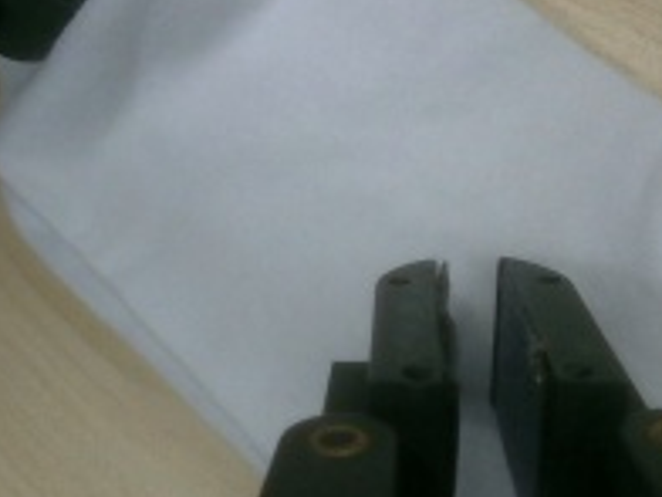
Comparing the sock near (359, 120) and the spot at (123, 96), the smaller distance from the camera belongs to the sock near (359, 120).
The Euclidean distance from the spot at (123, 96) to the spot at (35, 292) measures 4.4 cm.
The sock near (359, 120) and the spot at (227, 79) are 2.9 cm apart.
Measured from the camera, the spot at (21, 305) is 15.8 cm away.
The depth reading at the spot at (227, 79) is 14.3 cm.
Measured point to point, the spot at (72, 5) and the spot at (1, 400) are 8.1 cm apart.
